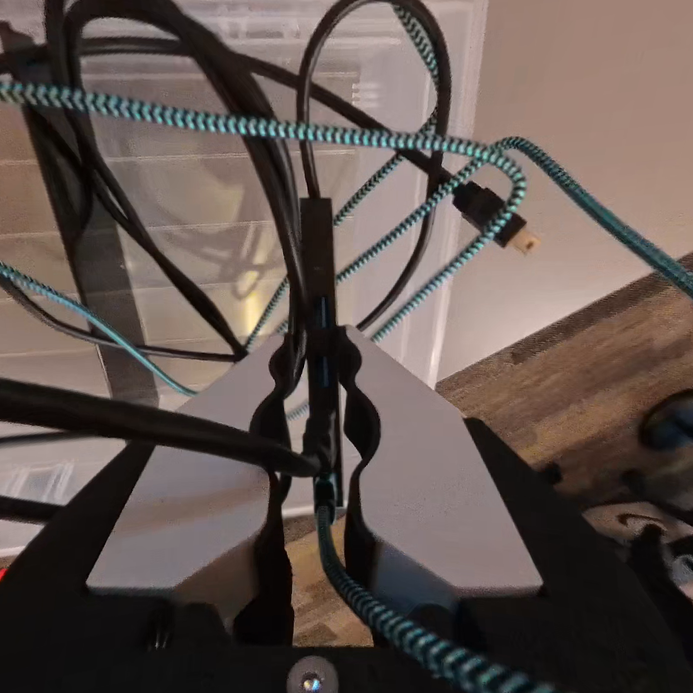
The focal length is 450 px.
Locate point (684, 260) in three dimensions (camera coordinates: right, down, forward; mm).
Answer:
(857, -207, 1228)

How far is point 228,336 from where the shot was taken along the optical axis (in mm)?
233

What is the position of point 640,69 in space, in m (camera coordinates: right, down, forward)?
(0.159, -0.148, 0.267)

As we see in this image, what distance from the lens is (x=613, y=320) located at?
1276 millimetres

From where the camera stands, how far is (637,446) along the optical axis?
5.109 ft

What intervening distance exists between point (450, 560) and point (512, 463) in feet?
0.086

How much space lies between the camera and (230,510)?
72 millimetres

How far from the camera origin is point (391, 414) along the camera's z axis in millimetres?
97

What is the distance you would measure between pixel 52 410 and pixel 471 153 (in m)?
0.115

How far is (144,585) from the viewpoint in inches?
2.37

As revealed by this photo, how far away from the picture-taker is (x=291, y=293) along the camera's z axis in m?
0.139

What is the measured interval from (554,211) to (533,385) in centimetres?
112.9

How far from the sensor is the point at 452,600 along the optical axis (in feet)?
0.203

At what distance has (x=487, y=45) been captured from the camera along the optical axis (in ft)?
0.799

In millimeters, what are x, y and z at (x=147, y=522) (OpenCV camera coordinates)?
(-33, 29, 69)
